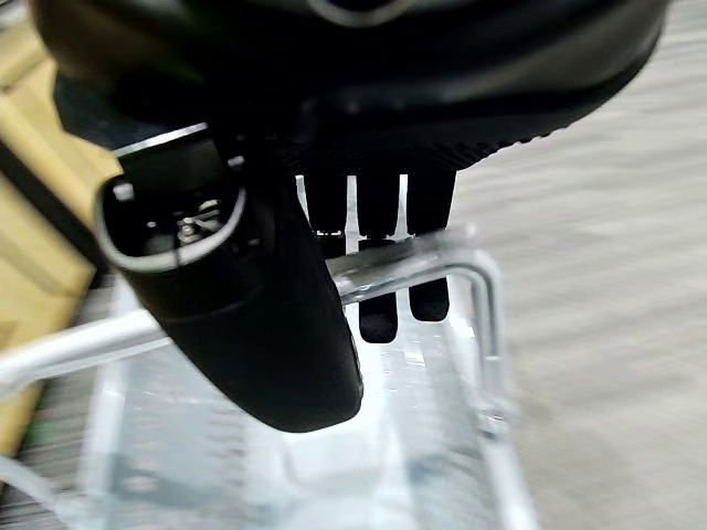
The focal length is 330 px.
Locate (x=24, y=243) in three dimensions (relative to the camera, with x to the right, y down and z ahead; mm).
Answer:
(-680, -67, 683)

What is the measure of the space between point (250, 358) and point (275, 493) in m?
0.306

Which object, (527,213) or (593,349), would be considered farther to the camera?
(527,213)

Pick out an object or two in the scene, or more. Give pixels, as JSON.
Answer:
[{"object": "basket handle", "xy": [420, 265]}]

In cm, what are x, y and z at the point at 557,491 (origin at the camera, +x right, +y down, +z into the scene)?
(30.0, 31.9, 49.1)

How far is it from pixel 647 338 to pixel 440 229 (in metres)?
0.727

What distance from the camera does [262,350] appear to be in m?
0.063

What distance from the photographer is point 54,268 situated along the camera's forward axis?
0.742 metres

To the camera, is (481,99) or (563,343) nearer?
(481,99)

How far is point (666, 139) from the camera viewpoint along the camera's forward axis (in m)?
0.954

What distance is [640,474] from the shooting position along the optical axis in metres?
0.484

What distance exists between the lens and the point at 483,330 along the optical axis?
0.160 metres

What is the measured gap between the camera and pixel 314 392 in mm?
76

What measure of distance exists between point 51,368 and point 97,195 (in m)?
0.109

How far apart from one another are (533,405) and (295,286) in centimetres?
63.8

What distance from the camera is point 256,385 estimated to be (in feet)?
0.226

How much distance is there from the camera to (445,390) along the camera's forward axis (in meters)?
0.307

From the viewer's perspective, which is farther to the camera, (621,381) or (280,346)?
(621,381)
